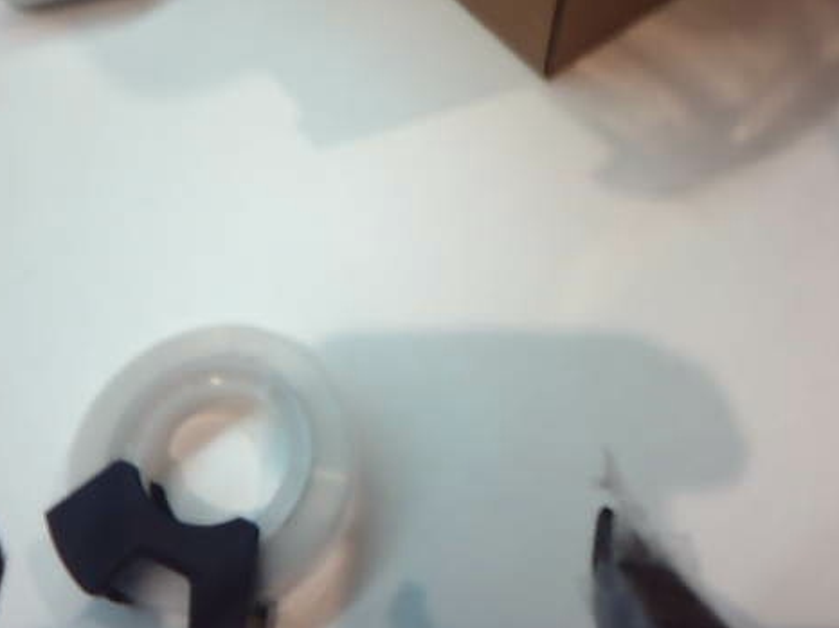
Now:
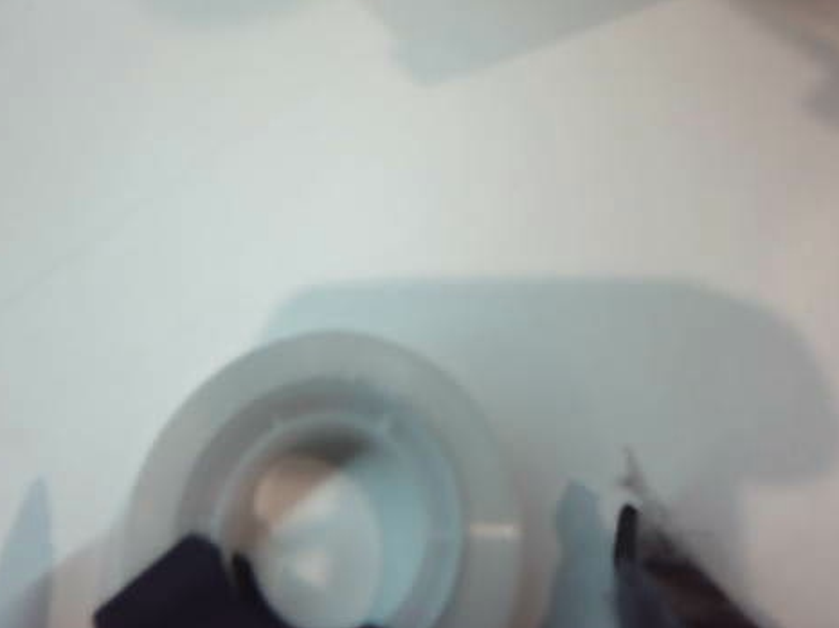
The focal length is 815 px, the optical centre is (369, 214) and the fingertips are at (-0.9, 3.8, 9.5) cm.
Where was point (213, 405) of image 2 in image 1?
[140, 373]
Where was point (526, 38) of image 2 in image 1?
[398, 116]
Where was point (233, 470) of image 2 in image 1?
[152, 417]
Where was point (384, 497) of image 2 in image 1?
[263, 442]
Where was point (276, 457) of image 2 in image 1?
[187, 412]
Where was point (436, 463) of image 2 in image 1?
[298, 417]
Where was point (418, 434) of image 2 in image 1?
[287, 398]
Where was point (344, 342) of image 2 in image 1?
[241, 332]
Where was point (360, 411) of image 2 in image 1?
[248, 380]
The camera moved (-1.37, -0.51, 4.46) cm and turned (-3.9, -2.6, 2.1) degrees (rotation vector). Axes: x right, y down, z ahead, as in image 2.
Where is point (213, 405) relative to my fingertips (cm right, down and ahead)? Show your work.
Same point in image 1: (140, 373)
Lens distortion: small
Without the rotation = (140, 373) rotated by (3.9, 2.6, -2.1) degrees = (187, 322)
Parallax in y = 322 − 405 = -83 px
Pixels from centre = 322 − 214 = 108 px
Depth = (focal length × move down − pixels from centre × move ahead) / parallax = (815 × (-0.51) − 108 × 4.46) / (-83) = (-415.65 − 481.68) / (-83) = -897.33 / (-83) = 10.8 cm
Right of the camera = (x − centre x) × depth / focal length = (213 − 369) × 10.8 / 815 = -2.1 cm
Down from the camera = (y − centre y) × depth / focal length = (405 − 214) × 10.8 / 815 = 2.5 cm
From the fingertips = (right, down, depth) − fingertips = (-2.1, 2.5, 10.8) − (-0.9, 3.8, 9.5) = (-1.2, -1.3, 1.3) cm
Between the fingers? no
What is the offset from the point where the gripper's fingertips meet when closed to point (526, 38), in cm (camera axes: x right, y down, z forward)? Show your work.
Same point in image 1: (398, 116)
Lens distortion: small
Without the rotation = (398, 116) rotated by (3.9, 2.6, -2.1) degrees = (431, 57)
Parallax in x = 431 − 526 = -95 px
Pixels from centre = 431 − 369 = 62 px
Depth = (focal length × move right − pixels from centre × move ahead) / parallax = (815 × (-1.37) − 62 × 4.46) / (-95) = (-1116.55 − 276.52) / (-95) = -1393.07 / (-95) = 14.7 cm
Right of the camera = (x − centre x) × depth / focal length = (526 − 369) × 14.7 / 815 = 2.8 cm
Down from the camera = (y − centre y) × depth / focal length = (38 − 214) × 14.7 / 815 = -3.2 cm
From the fingertips = (right, down, depth) − fingertips = (2.8, -3.2, 14.7) − (-0.9, 3.8, 9.5) = (3.7, -7.0, 5.2) cm
Between the fingers? no
